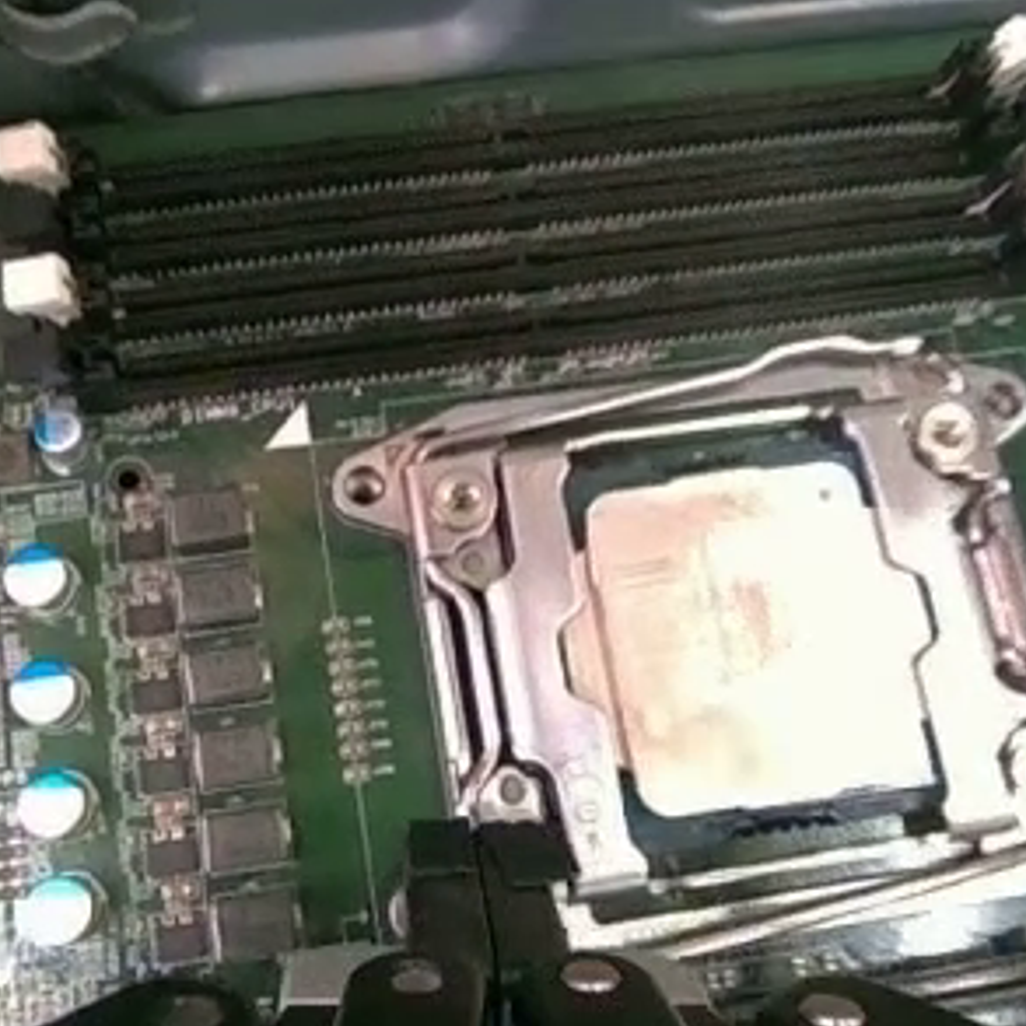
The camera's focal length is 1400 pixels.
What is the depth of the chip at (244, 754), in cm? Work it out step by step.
Physical size ~ 1.1 cm
Edge pixels: (193, 765), (278, 748)
Size in the image = sqrt((278 - 193)**2 + (765 - 748)**2) = 87 px
Distance from the camera = focal length * physical size / size in the image = 1400 * 1.1 / 87 = 17.7 cm
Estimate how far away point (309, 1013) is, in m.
0.11
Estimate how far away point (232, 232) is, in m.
0.20
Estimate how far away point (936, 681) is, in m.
0.18
